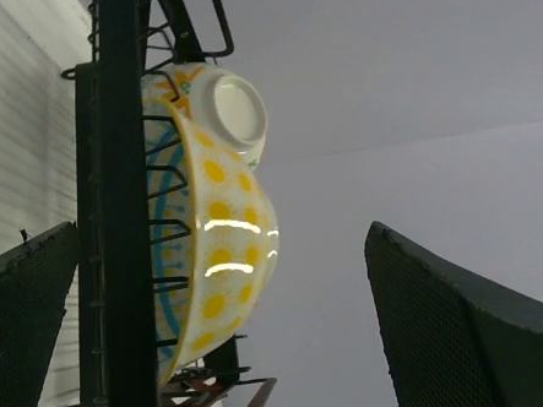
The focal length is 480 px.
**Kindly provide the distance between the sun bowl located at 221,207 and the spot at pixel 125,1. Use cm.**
Around 10.8 cm

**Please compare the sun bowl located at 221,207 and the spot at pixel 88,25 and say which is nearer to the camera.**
The sun bowl located at 221,207

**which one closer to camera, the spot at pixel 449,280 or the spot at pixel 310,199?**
The spot at pixel 449,280

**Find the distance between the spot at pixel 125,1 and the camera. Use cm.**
Around 20.1 cm

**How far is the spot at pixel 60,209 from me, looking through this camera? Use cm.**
Around 36.5 cm

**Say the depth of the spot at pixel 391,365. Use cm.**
Around 12.8 cm

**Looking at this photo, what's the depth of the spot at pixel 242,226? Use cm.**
Around 17.3 cm

